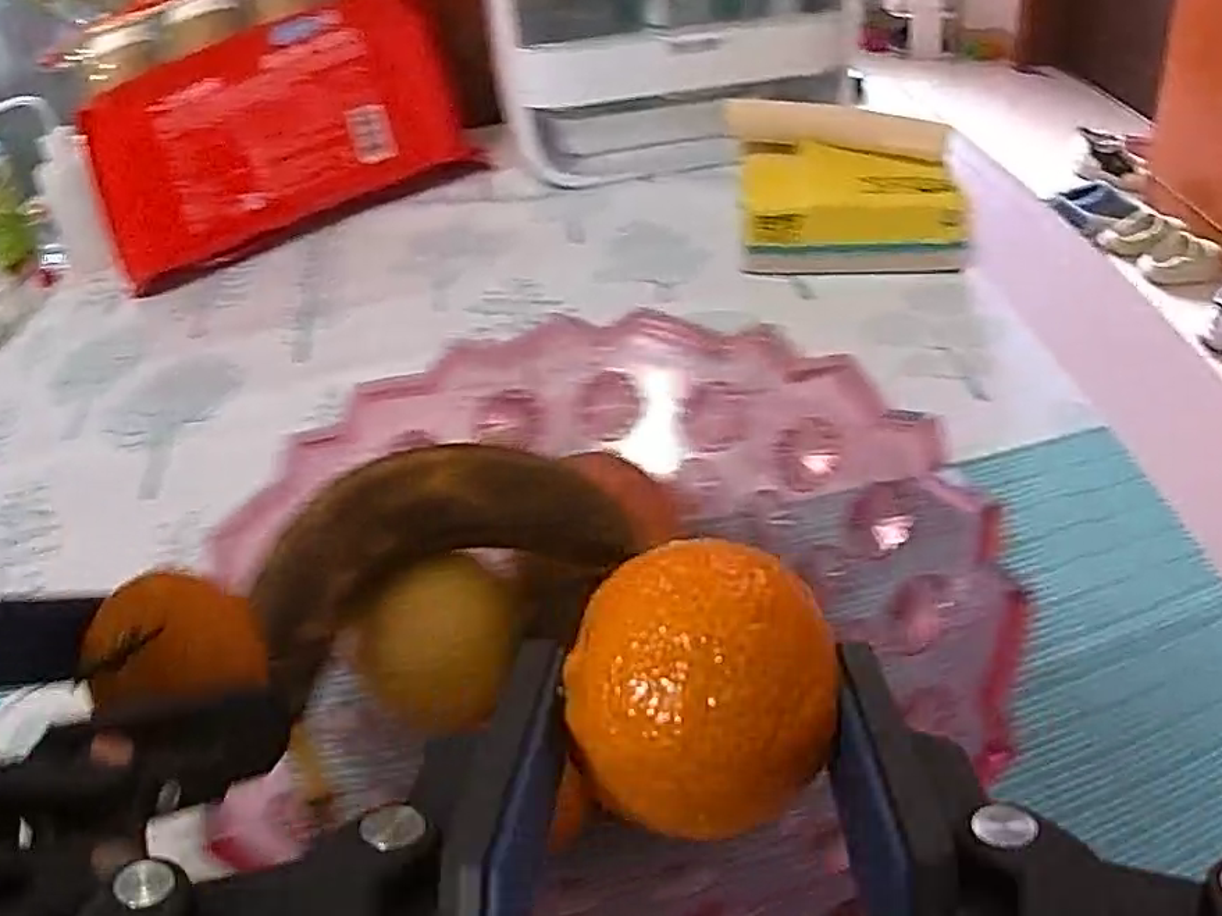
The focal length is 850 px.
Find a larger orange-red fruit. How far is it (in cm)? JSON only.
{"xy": [702, 667], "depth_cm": 10.0}
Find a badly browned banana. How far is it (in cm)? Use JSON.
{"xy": [416, 505], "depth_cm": 23.8}
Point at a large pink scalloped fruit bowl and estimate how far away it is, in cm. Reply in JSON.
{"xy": [779, 448], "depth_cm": 33.5}
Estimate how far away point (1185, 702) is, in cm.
27.7
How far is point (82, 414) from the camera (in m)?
0.45
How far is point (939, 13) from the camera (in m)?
2.90
